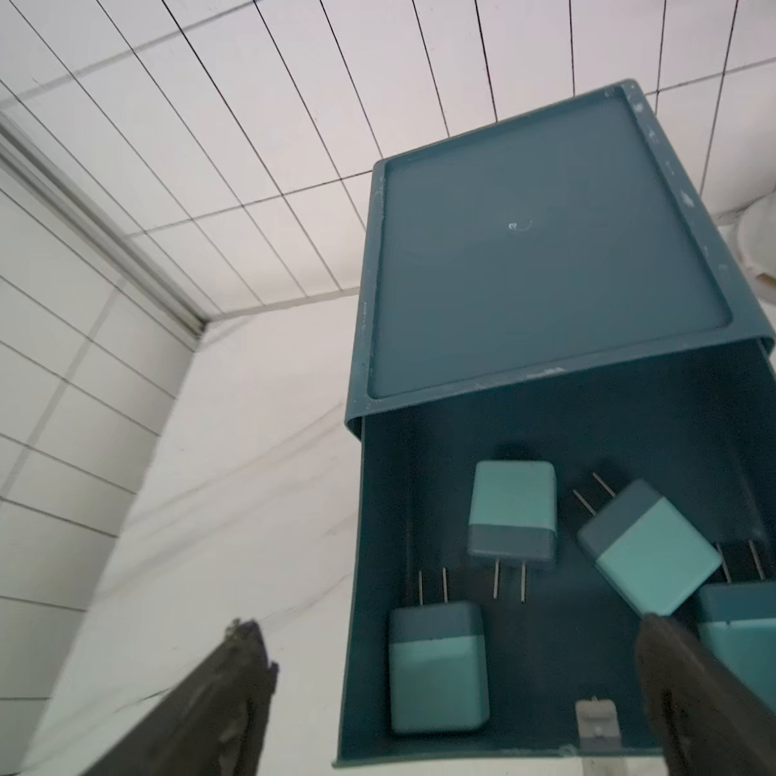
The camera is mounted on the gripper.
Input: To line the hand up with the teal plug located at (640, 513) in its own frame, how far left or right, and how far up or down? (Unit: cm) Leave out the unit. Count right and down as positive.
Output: [9.7, 5.7]
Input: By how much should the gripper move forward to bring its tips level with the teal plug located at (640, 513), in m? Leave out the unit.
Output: 0.100
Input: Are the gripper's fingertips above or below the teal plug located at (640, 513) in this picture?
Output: below
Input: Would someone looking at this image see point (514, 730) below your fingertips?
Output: yes
